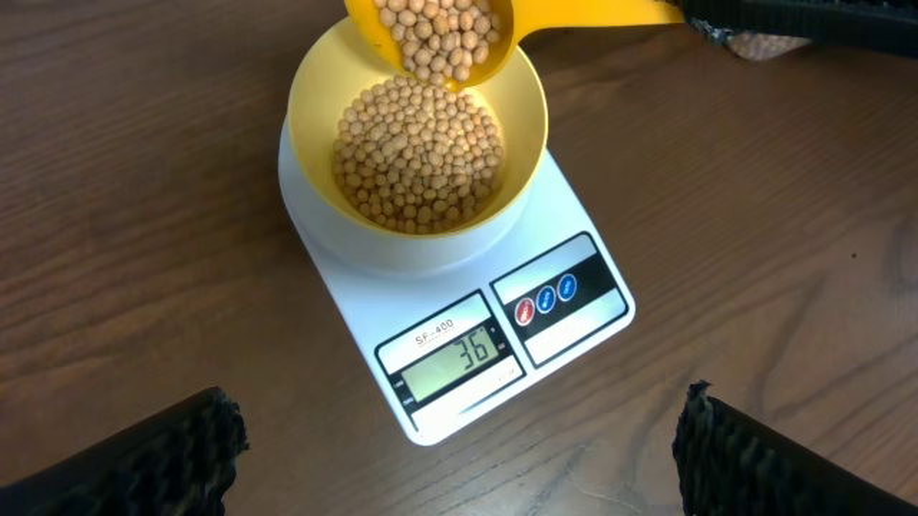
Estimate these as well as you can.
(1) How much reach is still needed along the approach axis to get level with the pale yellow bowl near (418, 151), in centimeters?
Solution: approximately 17.7 cm
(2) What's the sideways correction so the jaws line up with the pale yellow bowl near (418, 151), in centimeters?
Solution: 2.3 cm to the left
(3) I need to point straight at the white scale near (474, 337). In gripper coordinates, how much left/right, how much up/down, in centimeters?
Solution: 0.7 cm to the right, 8.1 cm down
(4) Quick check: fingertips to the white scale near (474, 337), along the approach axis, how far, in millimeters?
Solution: approximately 142 mm
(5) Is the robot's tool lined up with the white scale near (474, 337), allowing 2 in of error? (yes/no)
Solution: no
